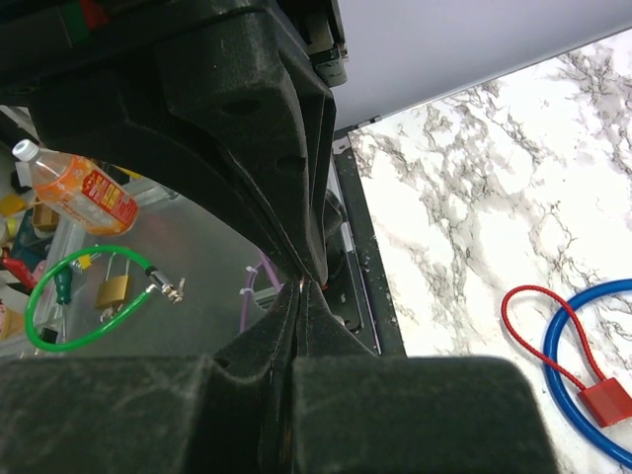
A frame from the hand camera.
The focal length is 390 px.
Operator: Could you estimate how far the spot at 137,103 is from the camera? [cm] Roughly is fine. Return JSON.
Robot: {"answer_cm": 7}
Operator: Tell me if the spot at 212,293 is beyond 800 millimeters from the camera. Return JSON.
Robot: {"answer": false}
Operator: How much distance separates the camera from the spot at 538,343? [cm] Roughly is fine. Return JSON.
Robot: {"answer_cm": 39}
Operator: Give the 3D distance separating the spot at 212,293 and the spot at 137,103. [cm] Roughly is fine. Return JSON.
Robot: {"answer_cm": 51}
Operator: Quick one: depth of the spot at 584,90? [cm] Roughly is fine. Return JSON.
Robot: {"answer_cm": 53}
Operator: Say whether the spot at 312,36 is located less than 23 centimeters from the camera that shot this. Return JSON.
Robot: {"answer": true}
